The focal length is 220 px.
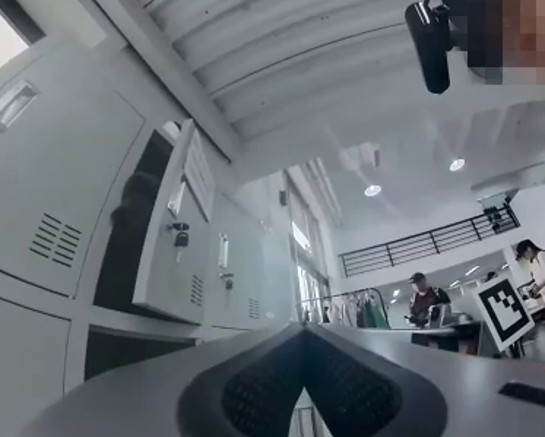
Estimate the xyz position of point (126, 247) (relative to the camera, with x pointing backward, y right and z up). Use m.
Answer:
(-0.377, -0.271, -0.054)

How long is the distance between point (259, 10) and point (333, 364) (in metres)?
1.56

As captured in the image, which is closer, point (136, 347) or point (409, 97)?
point (136, 347)

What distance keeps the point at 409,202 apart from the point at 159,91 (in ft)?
21.39

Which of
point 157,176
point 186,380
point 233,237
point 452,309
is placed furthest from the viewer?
point 233,237

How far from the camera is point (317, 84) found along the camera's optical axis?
1.39 meters

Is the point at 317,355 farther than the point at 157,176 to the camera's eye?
No

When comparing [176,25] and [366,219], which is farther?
[366,219]

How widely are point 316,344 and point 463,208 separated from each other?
7.30 metres

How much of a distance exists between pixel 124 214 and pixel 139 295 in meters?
0.16

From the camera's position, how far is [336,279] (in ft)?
18.61

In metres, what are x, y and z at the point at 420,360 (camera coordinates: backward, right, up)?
(-0.061, 0.051, -0.052)

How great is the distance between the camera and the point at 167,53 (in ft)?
3.56

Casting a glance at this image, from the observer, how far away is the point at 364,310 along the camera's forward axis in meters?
2.05

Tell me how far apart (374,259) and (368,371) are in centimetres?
655.7

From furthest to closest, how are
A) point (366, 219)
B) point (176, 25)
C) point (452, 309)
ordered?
point (366, 219), point (176, 25), point (452, 309)

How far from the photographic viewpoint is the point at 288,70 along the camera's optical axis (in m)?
1.32

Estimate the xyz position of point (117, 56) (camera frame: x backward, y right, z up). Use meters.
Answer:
(-0.892, -0.839, 0.836)

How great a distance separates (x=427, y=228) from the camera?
5280 millimetres

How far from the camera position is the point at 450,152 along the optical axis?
401.4cm

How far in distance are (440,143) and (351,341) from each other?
5494mm

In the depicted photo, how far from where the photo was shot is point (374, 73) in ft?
4.25

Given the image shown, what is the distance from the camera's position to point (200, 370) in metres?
0.07
